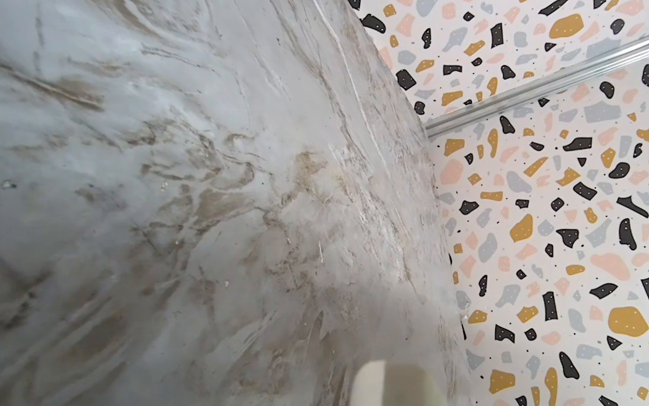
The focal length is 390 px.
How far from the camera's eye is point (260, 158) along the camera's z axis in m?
0.303

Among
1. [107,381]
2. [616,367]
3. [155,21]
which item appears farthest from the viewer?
[616,367]

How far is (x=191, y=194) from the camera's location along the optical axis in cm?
23.9

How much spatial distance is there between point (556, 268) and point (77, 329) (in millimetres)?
773

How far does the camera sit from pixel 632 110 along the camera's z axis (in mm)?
706

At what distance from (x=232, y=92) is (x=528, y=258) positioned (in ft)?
2.212

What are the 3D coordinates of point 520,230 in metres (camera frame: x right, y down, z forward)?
(0.415, 0.054, 0.760)

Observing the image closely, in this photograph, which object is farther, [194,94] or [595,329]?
[595,329]

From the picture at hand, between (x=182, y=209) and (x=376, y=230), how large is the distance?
0.264 meters

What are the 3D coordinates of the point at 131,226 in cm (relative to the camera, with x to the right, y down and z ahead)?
(-8.4, 1.1, 20.4)

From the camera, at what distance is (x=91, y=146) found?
200 mm

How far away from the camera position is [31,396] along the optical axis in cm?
15.4

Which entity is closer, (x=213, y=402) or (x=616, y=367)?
(x=213, y=402)

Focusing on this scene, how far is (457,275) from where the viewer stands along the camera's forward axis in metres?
0.802

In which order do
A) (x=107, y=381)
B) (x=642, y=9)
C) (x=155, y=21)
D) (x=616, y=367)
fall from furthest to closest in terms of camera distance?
(x=642, y=9)
(x=616, y=367)
(x=155, y=21)
(x=107, y=381)

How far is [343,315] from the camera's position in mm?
342

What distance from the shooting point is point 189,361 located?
0.206 m

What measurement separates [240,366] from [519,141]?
0.789 metres

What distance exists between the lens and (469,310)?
2.508 feet

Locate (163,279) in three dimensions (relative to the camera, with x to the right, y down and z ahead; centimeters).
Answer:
(-7.4, 3.5, 20.8)

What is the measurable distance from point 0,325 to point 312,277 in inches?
7.47

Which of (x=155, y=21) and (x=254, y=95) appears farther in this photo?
(x=254, y=95)

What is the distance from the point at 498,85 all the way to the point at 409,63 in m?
0.221
